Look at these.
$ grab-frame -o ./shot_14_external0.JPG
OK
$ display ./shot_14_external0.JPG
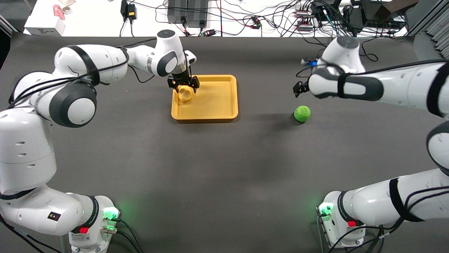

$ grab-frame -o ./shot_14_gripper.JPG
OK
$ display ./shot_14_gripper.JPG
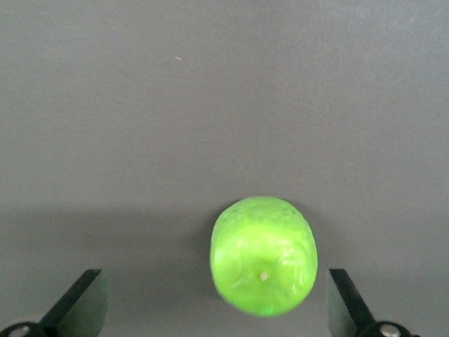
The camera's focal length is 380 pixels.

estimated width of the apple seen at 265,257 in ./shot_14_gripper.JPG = 0.07 m.
